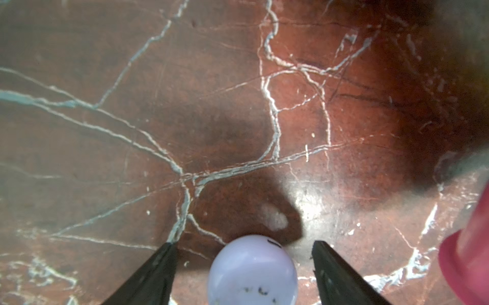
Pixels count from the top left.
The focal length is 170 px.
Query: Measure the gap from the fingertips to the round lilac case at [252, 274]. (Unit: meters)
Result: about 0.015 m
